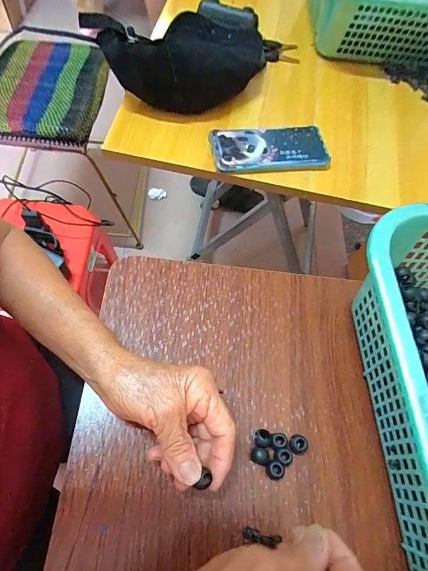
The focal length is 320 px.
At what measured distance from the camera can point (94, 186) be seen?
4.001 feet

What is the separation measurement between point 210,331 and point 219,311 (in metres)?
0.026

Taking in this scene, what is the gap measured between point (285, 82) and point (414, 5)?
211mm

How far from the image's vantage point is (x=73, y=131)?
742 mm

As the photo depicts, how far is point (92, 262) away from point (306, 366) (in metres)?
0.524

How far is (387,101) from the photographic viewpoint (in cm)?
67.7

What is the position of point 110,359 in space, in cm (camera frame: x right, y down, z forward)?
(-7.9, 5.9, 23.3)

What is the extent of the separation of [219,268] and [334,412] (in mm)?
186

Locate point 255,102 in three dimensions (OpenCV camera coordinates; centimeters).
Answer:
(6.2, -28.2, 57.9)

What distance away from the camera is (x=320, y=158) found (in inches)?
20.39

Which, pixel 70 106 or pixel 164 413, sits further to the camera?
pixel 70 106

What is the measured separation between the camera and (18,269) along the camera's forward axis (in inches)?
11.39

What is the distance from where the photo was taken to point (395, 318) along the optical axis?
0.247 m

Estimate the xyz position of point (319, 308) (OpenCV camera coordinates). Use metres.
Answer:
(0.110, 0.030, 0.357)

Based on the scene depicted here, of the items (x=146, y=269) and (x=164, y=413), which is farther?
(x=146, y=269)

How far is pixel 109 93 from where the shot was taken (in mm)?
835

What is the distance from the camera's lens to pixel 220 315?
34.0cm

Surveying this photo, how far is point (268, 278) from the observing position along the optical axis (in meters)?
0.371

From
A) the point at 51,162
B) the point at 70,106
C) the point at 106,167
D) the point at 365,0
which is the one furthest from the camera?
the point at 51,162

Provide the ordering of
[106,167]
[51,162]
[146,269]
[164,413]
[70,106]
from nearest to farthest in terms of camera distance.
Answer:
[164,413] < [146,269] < [70,106] < [106,167] < [51,162]

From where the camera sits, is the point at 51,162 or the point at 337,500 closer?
the point at 337,500

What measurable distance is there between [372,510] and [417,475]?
0.217 ft

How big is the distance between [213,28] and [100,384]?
65.1 cm
